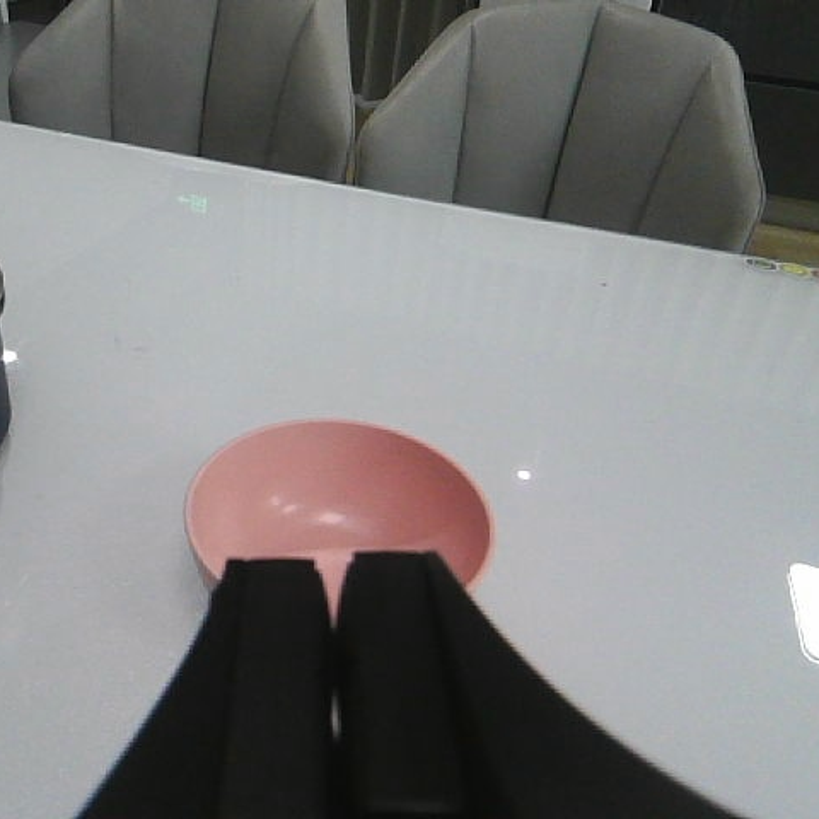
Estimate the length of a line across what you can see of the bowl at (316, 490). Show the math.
Real size ≈ 13.5 cm
Opposite edges: (186, 515), (490, 515)
Size in the image = 490 - 186 = 304 px
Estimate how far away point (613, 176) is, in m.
1.058
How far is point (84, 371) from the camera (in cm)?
55.4
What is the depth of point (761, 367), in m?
0.626
